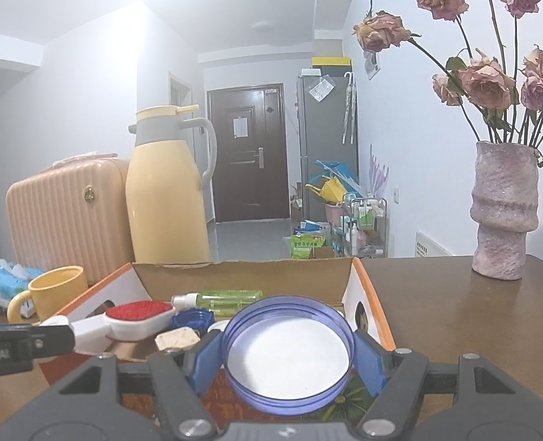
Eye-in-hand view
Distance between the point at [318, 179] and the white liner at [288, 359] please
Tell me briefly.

approx 2791 mm

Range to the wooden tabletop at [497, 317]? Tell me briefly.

The camera is 328 mm from the wooden tabletop at [497, 317].

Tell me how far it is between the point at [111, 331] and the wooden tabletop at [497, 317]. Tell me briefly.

Looks like 472 mm.

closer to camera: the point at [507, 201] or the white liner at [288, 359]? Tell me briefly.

The white liner at [288, 359], it seems.

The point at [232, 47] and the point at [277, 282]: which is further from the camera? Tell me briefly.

The point at [232, 47] is further.

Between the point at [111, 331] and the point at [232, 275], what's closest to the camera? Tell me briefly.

The point at [111, 331], it seems.

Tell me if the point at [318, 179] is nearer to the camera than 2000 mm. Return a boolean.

false

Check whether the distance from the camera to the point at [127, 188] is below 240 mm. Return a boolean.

false

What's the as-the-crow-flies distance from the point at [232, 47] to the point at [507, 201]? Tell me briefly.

Around 4645 mm.

